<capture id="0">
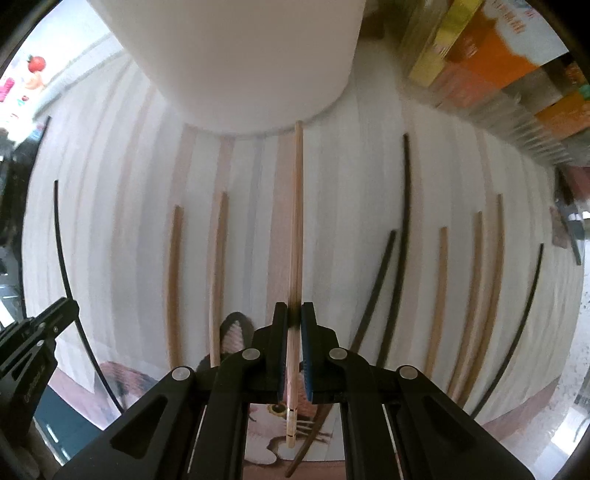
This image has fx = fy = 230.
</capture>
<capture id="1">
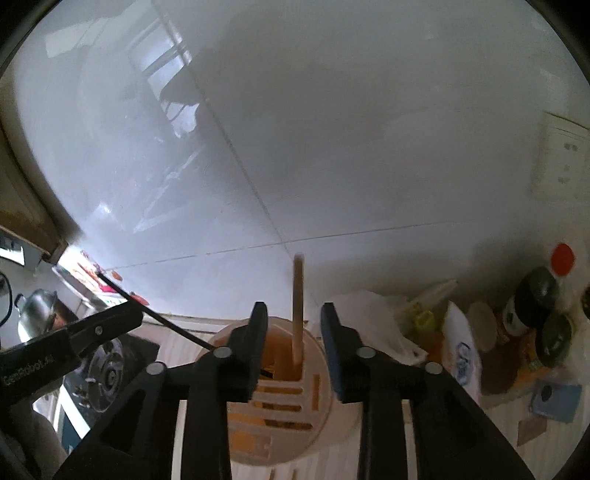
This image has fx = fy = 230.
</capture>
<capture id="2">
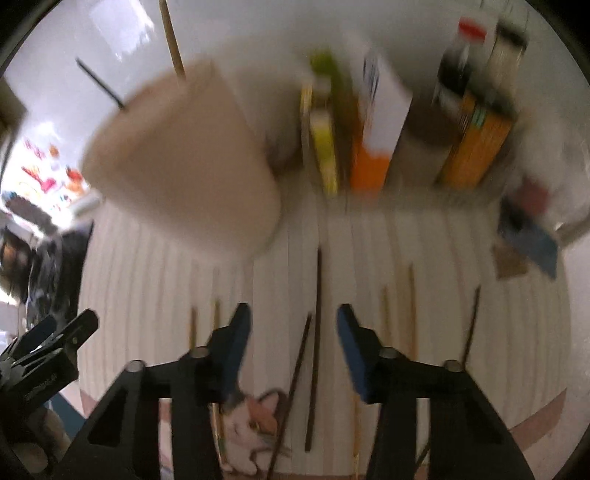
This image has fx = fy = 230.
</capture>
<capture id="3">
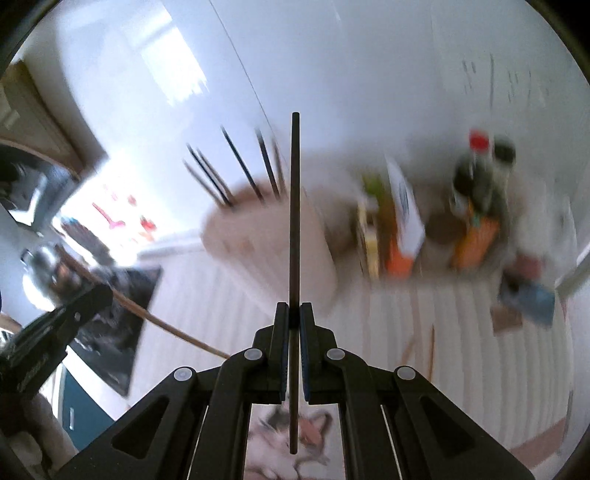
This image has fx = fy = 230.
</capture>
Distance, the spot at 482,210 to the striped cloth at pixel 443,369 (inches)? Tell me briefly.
Just about 10.1 inches.
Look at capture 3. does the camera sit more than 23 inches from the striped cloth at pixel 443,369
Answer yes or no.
no
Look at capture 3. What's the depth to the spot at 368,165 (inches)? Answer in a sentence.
That's 14.1 inches.
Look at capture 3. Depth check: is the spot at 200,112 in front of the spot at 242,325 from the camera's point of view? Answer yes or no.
yes
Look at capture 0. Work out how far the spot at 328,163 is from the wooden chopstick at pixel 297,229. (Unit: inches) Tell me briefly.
Somewhere around 1.9 inches.
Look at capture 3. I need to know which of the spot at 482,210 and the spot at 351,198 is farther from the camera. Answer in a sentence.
I'd go with the spot at 351,198.
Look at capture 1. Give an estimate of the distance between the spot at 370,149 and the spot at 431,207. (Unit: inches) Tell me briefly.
Around 3.0 inches.
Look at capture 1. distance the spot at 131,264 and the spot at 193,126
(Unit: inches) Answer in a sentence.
I get 12.7 inches.
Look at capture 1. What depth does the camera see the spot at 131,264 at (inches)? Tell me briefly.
About 13.5 inches from the camera.
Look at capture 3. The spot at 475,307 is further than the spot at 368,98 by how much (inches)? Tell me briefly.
About 1.9 inches.
